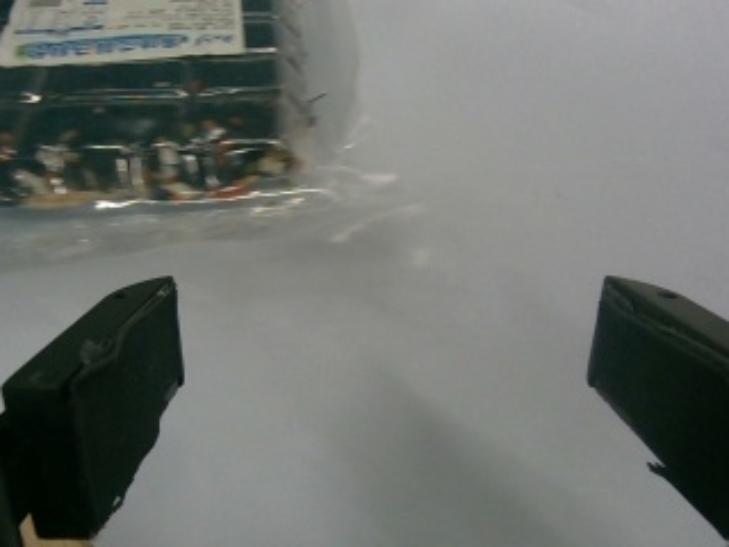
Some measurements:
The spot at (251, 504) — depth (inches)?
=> Roughly 5 inches
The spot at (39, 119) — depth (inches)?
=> Roughly 6 inches
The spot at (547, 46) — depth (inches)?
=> Roughly 9 inches
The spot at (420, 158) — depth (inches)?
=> Roughly 8 inches
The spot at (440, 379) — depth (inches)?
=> Roughly 6 inches
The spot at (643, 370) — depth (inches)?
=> Roughly 3 inches
